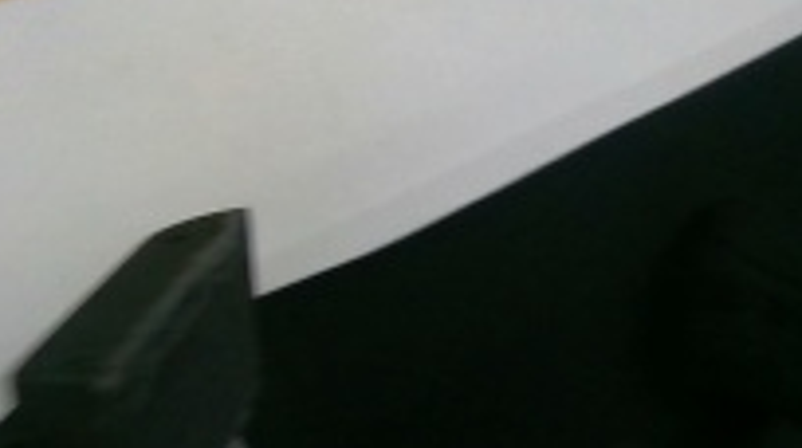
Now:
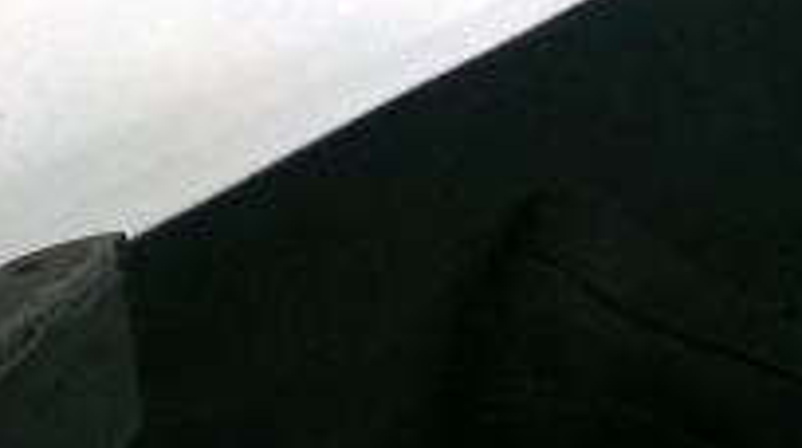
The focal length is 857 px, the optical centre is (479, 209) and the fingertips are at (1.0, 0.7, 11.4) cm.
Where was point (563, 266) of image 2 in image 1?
[735, 246]
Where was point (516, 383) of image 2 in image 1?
[702, 321]
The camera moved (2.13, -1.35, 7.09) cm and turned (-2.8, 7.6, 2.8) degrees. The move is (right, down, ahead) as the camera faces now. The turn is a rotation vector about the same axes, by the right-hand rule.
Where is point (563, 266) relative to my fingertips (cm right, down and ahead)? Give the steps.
Match in image 1: (735, 246)
Lens distortion: small
Without the rotation = (735, 246) rotated by (2.8, -7.6, -2.8) degrees = (616, 194)
Disparity in y = 194 − 266 = -72 px
Pixels from centre = 194 − 209 = -15 px
Depth = (focal length × move down − pixels from centre × move ahead) ÷ disparity = (857 × (-1.35) − (-15) × 7.09) ÷ (-72) = (-1156.95 − (-106.35)) ÷ (-72) = -1050.6 ÷ (-72) = 14.6 cm
Right of the camera = (x − centre x) × depth ÷ focal length = (563 − 479) × 14.6 ÷ 857 = 1.4 cm
Down from the camera = (y − centre y) × depth ÷ focal length = (266 − 209) × 14.6 ÷ 857 = 1.0 cm
From the fingertips = (right, down, depth) − fingertips = (1.4, 1.0, 14.6) − (1.0, 0.7, 11.4) = (0.4, 0.3, 3.2) cm
If I closed now, would that point be between the fingertips? no
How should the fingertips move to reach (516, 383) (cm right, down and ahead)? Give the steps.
Match in image 1: (702, 321)
Lens distortion: small
Without the rotation = (702, 321) rotated by (2.8, -7.6, -2.8) degrees = (587, 268)
Disparity in y = 268 − 383 = -115 px
Pixels from centre = 268 − 209 = 59 px
Depth = (focal length × move down − pixels from centre × move ahead) ÷ disparity = (857 × (-1.35) − 59 × 7.09) ÷ (-115) = (-1156.95 − 418.31) ÷ (-115) = -1575.26 ÷ (-115) = 13.7 cm
Right of the camera = (x − centre x) × depth ÷ focal length = (516 − 479) × 13.7 ÷ 857 = 0.6 cm
Down from the camera = (y − centre y) × depth ÷ focal length = (383 − 209) × 13.7 ÷ 857 = 2.8 cm
From the fingertips = (right, down, depth) − fingertips = (0.6, 2.8, 13.7) − (1.0, 0.7, 11.4) = (-0.4, 2.1, 2.3) cm
If I closed now, would that point be between the fingertips? no
